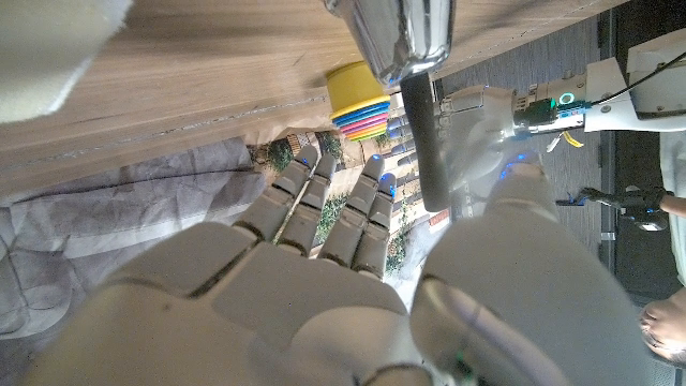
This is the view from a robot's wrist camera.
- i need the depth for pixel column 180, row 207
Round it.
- From where the picture was taken, pixel column 180, row 207 is about 56 cm away.
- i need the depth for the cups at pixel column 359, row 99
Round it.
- From where the picture was taken, the cups at pixel column 359, row 99 is about 28 cm away.
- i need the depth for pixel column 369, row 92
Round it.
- From where the picture was taken, pixel column 369, row 92 is about 28 cm away.
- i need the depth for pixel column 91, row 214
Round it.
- From where the picture was taken, pixel column 91, row 214 is about 47 cm away.
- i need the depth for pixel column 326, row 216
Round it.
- From where the picture was taken, pixel column 326, row 216 is about 75 cm away.
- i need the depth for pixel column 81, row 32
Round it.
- From where the picture was taken, pixel column 81, row 32 is about 8 cm away.
